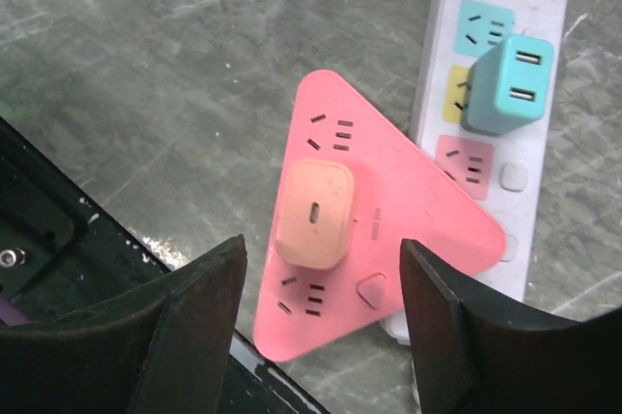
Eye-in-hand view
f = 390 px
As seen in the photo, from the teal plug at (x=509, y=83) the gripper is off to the left.
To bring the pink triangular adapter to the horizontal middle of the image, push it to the left.
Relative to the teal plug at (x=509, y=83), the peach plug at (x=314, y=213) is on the left in the image.
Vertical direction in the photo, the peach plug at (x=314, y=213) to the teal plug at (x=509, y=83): up.
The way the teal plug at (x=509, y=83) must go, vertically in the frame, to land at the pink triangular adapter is down.
